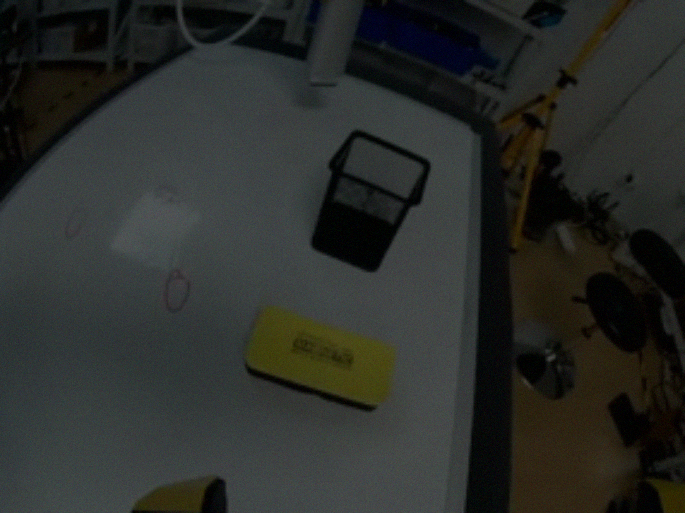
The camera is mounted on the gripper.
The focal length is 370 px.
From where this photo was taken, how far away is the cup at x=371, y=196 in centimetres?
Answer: The depth of the cup at x=371, y=196 is 29.0 centimeters.
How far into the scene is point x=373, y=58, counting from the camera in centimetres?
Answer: The z-distance from the camera to point x=373, y=58 is 206.0 centimeters.
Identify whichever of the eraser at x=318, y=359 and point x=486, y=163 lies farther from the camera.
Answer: Between the eraser at x=318, y=359 and point x=486, y=163, the object deeper in the scene is point x=486, y=163.
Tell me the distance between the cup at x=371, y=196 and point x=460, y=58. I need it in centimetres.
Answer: The distance separating the cup at x=371, y=196 and point x=460, y=58 is roughly 165.6 centimeters.
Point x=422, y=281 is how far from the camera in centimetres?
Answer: The depth at point x=422, y=281 is 36.5 centimeters.
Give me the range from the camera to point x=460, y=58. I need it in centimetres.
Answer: The distance from the camera to point x=460, y=58 comes out to 155.4 centimeters.
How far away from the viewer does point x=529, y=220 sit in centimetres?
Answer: The distance between the lens and point x=529, y=220 is 175.8 centimeters.
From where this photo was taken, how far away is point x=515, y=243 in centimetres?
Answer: Point x=515, y=243 is at a depth of 167.7 centimeters.
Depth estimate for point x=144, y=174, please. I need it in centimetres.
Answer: The distance from the camera to point x=144, y=174 is 37.3 centimeters.
